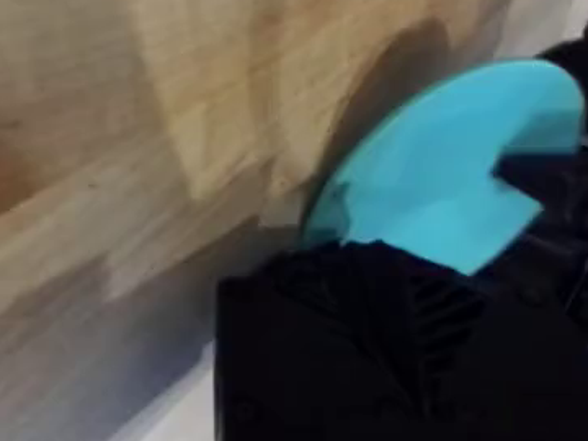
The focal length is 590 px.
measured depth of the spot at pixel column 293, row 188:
17.7 centimetres
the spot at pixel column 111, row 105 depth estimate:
9.9 centimetres
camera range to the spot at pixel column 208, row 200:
14.0 centimetres
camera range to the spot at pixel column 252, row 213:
16.3 centimetres
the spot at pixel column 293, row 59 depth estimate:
14.4 centimetres
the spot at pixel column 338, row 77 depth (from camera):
17.1 centimetres
